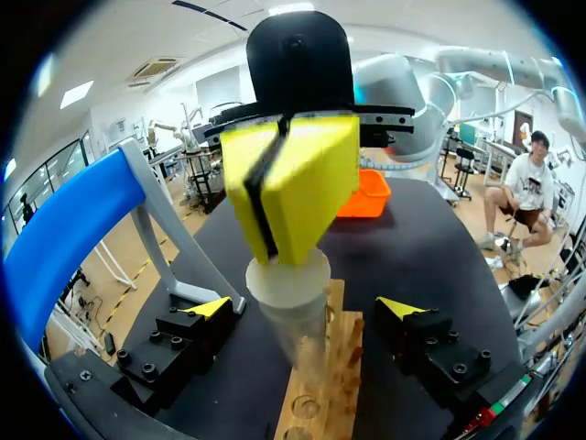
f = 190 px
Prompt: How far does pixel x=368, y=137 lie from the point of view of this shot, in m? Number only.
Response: 0.111

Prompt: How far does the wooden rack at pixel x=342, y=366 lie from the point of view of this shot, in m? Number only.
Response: 0.180

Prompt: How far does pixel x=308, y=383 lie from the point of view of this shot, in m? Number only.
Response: 0.159

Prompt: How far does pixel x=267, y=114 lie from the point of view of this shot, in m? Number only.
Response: 0.104

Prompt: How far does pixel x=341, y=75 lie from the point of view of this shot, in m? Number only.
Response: 0.091

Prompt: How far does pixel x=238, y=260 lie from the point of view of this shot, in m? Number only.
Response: 0.360

